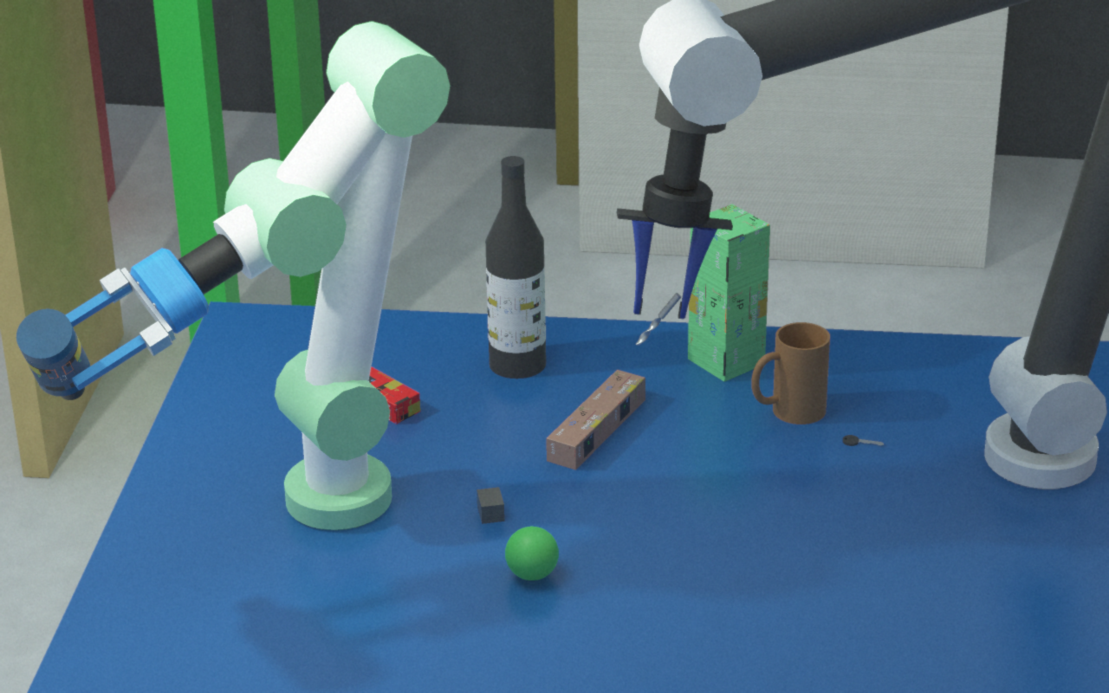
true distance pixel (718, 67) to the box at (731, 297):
0.59 metres.
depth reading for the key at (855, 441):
2.96 metres.
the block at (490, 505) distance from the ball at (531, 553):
0.14 metres.
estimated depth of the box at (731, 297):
3.03 metres.
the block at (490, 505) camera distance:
2.82 metres.
